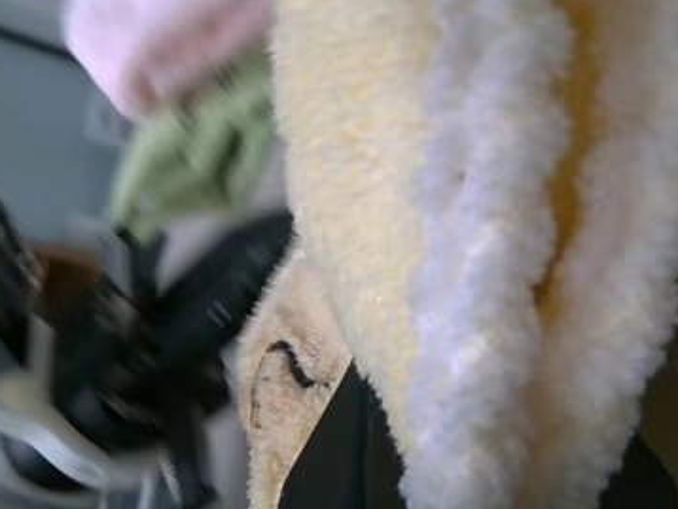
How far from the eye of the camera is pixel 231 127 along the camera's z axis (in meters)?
0.43

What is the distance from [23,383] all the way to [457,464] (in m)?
0.22

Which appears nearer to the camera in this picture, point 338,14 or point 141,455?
point 338,14

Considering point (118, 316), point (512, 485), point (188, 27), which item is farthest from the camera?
point (188, 27)

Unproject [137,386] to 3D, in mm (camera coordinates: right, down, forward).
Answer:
(-66, 44, 250)

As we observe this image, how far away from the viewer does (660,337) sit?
0.189 feet

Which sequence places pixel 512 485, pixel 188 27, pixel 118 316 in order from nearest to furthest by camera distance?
pixel 512 485 → pixel 118 316 → pixel 188 27

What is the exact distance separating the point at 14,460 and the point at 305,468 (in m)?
0.25

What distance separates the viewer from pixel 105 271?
0.896 feet

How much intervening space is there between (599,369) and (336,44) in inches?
1.59

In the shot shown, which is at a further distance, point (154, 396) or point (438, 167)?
point (154, 396)

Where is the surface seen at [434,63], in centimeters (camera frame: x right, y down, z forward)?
(0.8, -1.6, 6.2)

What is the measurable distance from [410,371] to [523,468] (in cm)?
1.2

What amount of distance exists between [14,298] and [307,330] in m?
0.16

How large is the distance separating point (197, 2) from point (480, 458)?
1.208ft

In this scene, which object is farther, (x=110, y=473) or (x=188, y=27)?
(x=188, y=27)

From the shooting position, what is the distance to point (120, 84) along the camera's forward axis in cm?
39.0

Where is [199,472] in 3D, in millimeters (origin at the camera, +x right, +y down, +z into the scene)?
(-45, 71, 245)

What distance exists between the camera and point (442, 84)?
0.201 ft

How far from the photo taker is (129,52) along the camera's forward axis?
0.39 m

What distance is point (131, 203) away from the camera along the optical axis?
1.473 feet

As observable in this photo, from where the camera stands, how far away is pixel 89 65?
411 mm

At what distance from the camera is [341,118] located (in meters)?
0.07
